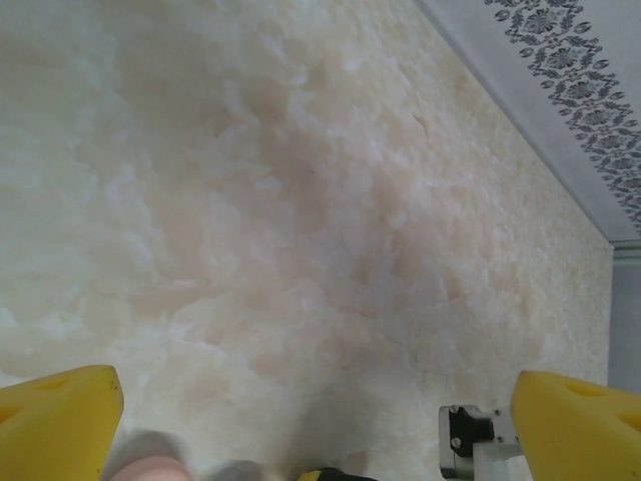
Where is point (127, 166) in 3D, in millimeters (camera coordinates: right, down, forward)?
(-101, -42, 212)

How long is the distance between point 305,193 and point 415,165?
0.136 m

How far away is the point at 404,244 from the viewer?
0.353 m

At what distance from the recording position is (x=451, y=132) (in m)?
0.414

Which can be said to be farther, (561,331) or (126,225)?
(561,331)

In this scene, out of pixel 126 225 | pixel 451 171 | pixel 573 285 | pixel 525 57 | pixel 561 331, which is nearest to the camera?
pixel 126 225

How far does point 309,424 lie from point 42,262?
0.637ft

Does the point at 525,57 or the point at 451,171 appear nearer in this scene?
the point at 451,171

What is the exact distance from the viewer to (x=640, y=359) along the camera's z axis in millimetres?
707

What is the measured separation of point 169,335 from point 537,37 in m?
0.480

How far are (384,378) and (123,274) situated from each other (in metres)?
0.219

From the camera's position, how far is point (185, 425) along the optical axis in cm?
22.1

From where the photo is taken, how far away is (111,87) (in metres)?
0.209

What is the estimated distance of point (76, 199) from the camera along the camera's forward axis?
0.195 m

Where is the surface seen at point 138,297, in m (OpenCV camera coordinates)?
(-0.094, 0.029, 0.211)

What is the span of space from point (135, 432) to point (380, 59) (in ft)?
1.107

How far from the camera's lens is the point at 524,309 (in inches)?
19.40

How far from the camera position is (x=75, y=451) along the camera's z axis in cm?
7.8

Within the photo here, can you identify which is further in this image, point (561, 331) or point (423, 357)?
point (561, 331)

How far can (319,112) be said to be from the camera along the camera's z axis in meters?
0.301

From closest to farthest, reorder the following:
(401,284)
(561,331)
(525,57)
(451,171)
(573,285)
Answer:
(401,284) → (451,171) → (525,57) → (561,331) → (573,285)

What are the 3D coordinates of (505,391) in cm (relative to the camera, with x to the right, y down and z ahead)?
(21.9, 16.9, 44.8)

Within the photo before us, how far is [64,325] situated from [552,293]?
0.583m
